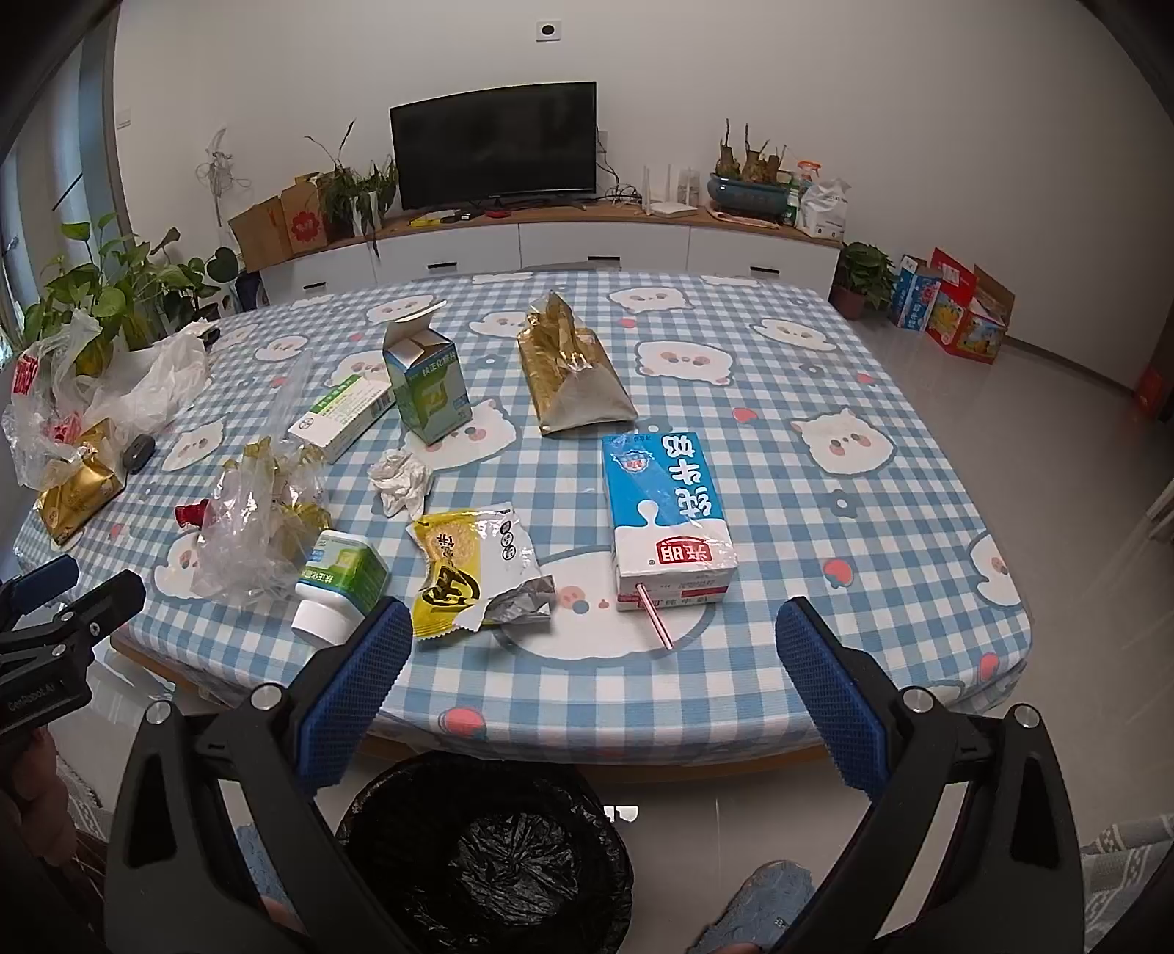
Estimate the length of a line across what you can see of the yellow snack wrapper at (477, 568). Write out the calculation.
Real size ≈ 6.7 cm
Edge pixels: (425, 577), (536, 560)
Size in pixels = √((536 − 425)² + (577 − 560)²) = 112 px
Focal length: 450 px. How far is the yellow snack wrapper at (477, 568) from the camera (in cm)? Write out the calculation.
Depth = focal length × real size / size in pixels = 450 × 6.7 / 112 = 26.9 cm
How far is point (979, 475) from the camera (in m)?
1.001
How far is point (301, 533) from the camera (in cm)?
24.4
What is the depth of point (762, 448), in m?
0.353
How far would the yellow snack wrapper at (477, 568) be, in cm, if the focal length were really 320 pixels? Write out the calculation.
Depth = focal length × real size / size in pixels = 320 × 6.7 / 112 = 19.1 cm
